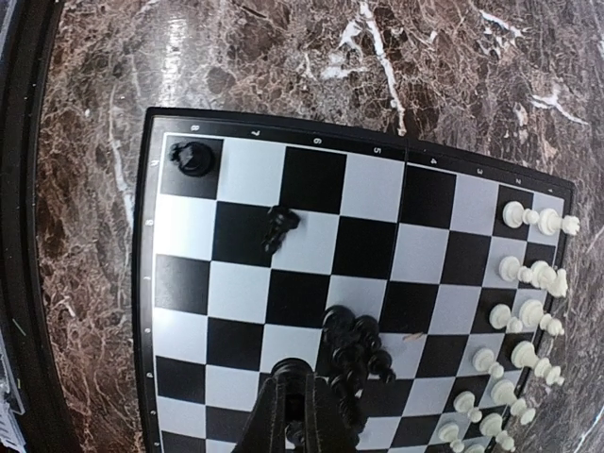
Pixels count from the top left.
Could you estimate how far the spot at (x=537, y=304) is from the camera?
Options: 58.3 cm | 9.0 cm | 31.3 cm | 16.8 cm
16.8 cm
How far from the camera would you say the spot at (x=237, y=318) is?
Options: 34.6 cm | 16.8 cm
16.8 cm
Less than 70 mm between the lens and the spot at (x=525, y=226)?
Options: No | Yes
No
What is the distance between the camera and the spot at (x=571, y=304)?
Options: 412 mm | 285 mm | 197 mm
197 mm
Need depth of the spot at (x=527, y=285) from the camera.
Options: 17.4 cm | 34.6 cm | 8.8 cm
17.4 cm
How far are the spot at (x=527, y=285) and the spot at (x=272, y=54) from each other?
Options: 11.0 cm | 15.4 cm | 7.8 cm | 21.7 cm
21.7 cm
